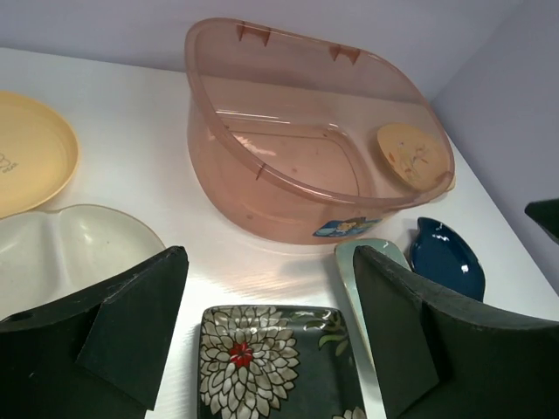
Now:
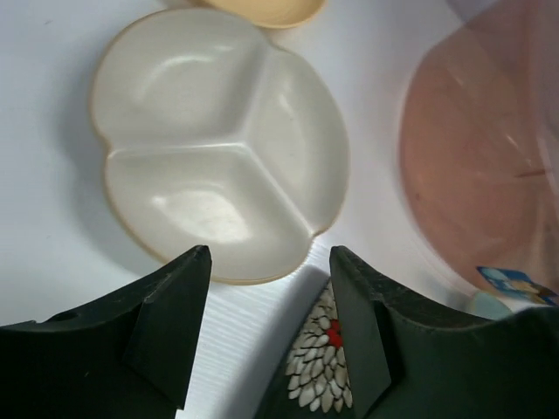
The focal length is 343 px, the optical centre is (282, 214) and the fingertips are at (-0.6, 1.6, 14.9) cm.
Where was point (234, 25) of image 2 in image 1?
[11, 223]
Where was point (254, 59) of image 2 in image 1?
[44, 230]
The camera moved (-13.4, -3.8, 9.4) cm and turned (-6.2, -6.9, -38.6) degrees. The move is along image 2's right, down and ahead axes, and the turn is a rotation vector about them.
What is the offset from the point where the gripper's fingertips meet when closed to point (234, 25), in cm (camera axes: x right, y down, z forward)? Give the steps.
Same point in image 1: (11, 223)
Lens distortion: small
Without the rotation = (11, 223) rotated by (6.2, 6.9, 38.6) degrees = (125, 39)
Shift in x = 125 − 234 = -109 px
Pixels from centre = 125 − 282 = -157 px
Depth = (focal length × move right − pixels from centre × move ahead) / shift = (343 × (-13.4) − (-157) × 9.4) / (-109) = (-4596.2 − (-1475.8)) / (-109) = -3120.4 / (-109) = 28.6 cm
Right of the camera = (x − centre x) × depth / focal length = (234 − 282) × 28.6 / 343 = -4.0 cm
Down from the camera = (y − centre y) × depth / focal length = (25 − 214) × 28.6 / 343 = -15.8 cm
Offset = (right, down, depth) − fingertips = (-4.0, -15.8, 28.6) − (-0.6, 1.6, 14.9) = (-3.4, -17.4, 13.7) cm
Between the fingers? no
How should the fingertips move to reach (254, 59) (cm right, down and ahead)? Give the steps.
Same point in image 1: (44, 230)
Lens distortion: small
Without the rotation = (44, 230) rotated by (6.2, 6.9, 38.6) degrees = (144, 63)
Shift in x = 144 − 254 = -110 px
Pixels from centre = 144 − 282 = -138 px
Depth = (focal length × move right − pixels from centre × move ahead) / shift = (343 × (-13.4) − (-138) × 9.4) / (-110) = (-4596.2 − (-1297.2)) / (-110) = -3299 / (-110) = 30.0 cm
Right of the camera = (x − centre x) × depth / focal length = (254 − 282) × 30.0 / 343 = -2.4 cm
Down from the camera = (y − centre y) × depth / focal length = (59 − 214) × 30.0 / 343 = -13.6 cm
Offset = (right, down, depth) − fingertips = (-2.4, -13.6, 30.0) − (-0.6, 1.6, 14.9) = (-1.8, -15.2, 15.1) cm
Between the fingers? no
